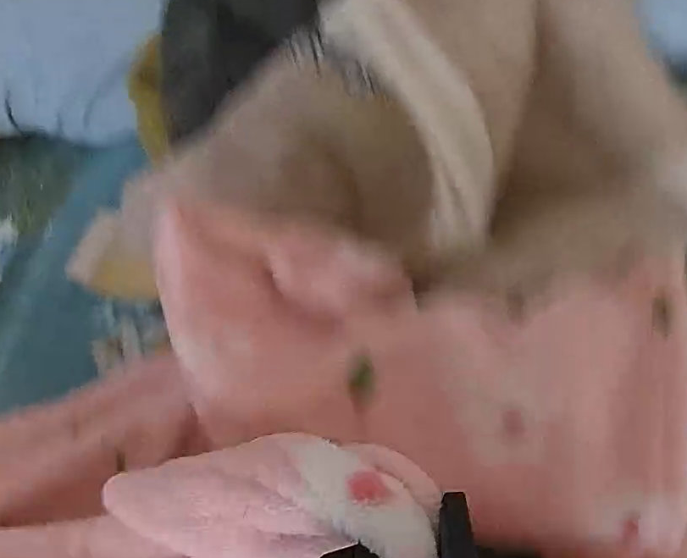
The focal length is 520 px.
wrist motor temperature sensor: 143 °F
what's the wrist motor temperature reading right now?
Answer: the wrist motor temperature is reading 143 °F.
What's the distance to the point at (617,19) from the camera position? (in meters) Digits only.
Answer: 0.288
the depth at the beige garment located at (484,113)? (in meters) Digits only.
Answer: 0.262
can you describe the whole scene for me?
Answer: it's a blurry close-up of soft fabric items piled together, with a pink patterned one in front and a beige one behind it. dark gripper tips poke in at the bottom edge next to a bunched-up bit of pink and white fabric. the background has some blue-teal, yellow and pale areas that are hard to make out.
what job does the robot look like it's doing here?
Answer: handling or sorting soft fabric items
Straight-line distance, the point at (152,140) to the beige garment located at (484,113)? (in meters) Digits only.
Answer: 0.313
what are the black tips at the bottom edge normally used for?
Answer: they look like gripper tips, which are used for grabbing and holding things.
